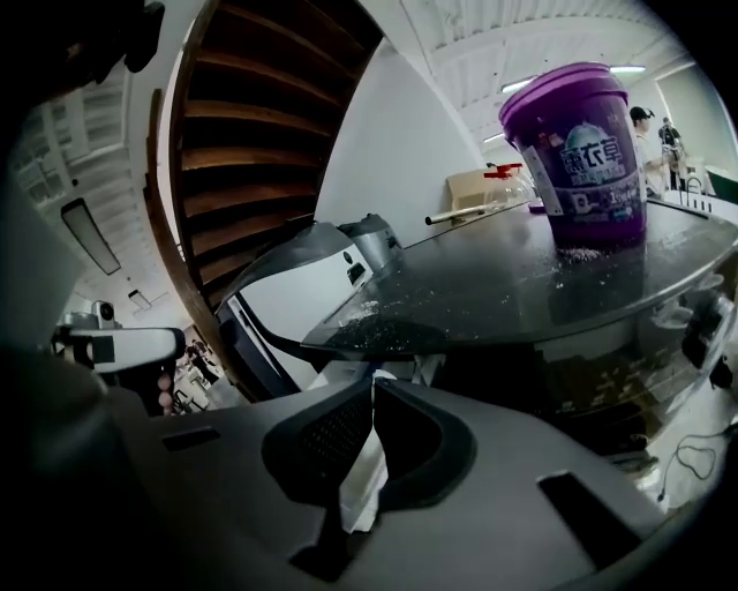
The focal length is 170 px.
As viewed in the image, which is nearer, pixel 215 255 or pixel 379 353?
pixel 379 353

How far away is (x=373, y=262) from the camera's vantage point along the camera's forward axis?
1139 mm

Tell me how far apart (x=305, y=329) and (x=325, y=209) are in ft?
5.03

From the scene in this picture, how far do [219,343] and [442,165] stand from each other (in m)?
2.20

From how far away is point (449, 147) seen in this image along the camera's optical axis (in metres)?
1.04

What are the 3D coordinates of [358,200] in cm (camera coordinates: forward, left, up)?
(150.1, 14.7, 86.5)

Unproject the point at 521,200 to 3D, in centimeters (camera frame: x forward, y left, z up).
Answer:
(55.2, -62.5, 39.5)

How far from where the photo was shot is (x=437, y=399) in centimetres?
7.2

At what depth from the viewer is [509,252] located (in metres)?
0.19

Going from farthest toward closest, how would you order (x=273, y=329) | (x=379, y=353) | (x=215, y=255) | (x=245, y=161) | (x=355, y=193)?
1. (x=355, y=193)
2. (x=215, y=255)
3. (x=245, y=161)
4. (x=273, y=329)
5. (x=379, y=353)

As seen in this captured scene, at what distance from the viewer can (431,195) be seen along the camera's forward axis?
1277 mm

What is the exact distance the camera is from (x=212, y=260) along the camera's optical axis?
1.09m

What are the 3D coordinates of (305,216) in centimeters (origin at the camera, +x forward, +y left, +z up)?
(58.7, 25.3, 28.4)

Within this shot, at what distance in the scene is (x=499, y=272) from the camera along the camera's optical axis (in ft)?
0.52

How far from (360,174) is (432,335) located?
165.1cm

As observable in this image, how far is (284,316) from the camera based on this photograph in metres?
0.49

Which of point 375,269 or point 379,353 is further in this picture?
point 375,269

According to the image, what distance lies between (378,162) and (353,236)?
774 mm

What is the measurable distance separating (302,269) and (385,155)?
133.8 cm

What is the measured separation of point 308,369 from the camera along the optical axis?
540mm

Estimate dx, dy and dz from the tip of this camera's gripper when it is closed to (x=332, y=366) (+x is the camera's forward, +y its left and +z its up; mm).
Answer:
(146, 56, -59)

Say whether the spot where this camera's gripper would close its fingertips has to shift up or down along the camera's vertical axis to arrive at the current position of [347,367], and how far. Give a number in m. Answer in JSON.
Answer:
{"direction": "down", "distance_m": 0.063}

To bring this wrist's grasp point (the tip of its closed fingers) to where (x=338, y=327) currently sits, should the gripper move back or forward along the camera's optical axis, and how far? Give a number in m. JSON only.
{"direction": "forward", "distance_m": 0.136}

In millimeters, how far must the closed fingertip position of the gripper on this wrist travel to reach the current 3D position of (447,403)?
56

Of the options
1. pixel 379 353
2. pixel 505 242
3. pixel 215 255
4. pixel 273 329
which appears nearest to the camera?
pixel 379 353

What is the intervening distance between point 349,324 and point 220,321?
732 mm
